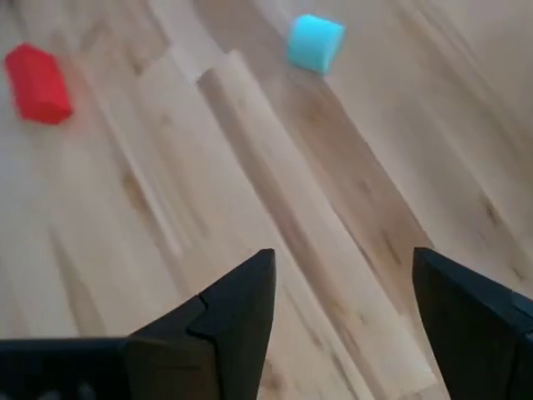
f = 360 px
If the red block near x=39, y=89 were shoved straight toward the teal block near x=319, y=33, which way would it slide in the camera's view, right or left? Right
For the teal block near x=319, y=33 to have a larger x coordinate than the red block near x=39, y=89, which way must the x-axis increase across the image: left or right? Right
